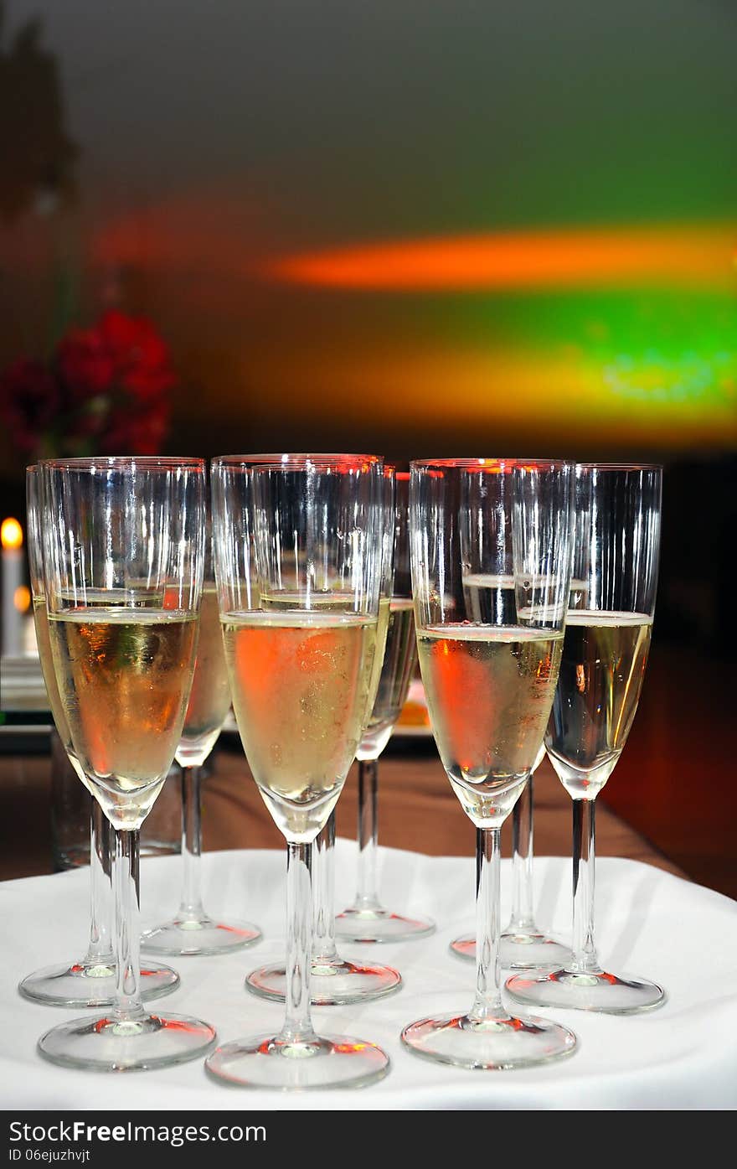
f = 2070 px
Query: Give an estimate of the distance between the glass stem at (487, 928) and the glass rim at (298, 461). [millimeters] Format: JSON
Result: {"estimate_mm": 169}
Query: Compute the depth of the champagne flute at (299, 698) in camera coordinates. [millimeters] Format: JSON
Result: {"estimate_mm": 663}
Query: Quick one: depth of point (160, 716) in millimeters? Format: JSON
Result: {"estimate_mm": 685}
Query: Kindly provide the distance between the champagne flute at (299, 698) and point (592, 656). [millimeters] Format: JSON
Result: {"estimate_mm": 156}
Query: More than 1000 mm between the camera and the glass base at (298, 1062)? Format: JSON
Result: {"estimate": false}
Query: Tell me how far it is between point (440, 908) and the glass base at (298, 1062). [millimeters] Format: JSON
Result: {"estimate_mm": 224}
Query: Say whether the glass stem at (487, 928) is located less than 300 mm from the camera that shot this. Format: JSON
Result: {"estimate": false}
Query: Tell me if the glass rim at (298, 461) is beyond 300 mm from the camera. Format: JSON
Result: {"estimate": true}
